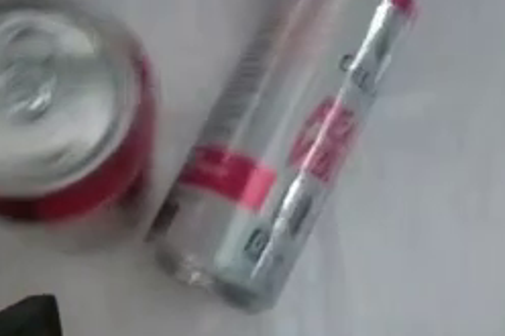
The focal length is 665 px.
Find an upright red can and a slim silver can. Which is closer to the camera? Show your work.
Upright red can: at (29, 102), depth ~ 16.6 cm
Slim silver can: at (290, 117), depth ~ 24.1 cm
Depths: 16.6 < 24.1
Closer to the camera: upright red can
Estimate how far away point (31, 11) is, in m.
0.168
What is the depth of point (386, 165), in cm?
30.5
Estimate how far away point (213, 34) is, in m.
0.302
